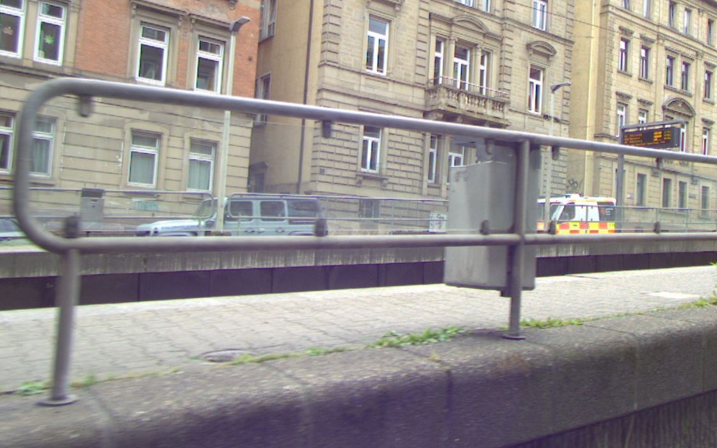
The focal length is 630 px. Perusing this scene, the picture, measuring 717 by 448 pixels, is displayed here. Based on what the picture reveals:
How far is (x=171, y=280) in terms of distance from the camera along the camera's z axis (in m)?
10.6

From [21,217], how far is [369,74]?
78.8 feet

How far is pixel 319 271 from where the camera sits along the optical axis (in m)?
12.1

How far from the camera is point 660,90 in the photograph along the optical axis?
36677mm

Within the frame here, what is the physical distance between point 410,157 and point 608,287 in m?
21.8

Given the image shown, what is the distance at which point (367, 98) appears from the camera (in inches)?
984

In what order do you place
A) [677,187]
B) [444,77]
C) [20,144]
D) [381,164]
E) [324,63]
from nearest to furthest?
[20,144] < [324,63] < [381,164] < [444,77] < [677,187]

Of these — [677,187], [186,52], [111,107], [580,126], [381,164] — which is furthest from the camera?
[677,187]

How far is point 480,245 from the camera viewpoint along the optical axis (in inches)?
111

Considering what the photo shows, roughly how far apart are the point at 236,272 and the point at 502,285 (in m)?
8.84

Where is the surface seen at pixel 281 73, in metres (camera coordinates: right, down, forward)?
(-3.21, -6.11, 26.32)

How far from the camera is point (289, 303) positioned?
1171 centimetres

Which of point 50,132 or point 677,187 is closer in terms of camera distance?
point 50,132

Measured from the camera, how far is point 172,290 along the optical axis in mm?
10526

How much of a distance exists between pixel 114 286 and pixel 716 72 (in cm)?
4170

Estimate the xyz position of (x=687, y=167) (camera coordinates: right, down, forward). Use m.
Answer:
(19.90, -3.32, 38.21)

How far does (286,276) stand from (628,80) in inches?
1163

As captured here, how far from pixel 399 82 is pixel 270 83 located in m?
5.73

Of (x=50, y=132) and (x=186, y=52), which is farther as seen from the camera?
(x=186, y=52)

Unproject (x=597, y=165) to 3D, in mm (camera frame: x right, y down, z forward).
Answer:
(12712, -3012, 33528)

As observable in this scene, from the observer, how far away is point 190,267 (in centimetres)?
1073

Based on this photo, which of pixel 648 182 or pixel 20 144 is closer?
pixel 20 144

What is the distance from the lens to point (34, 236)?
5.89ft
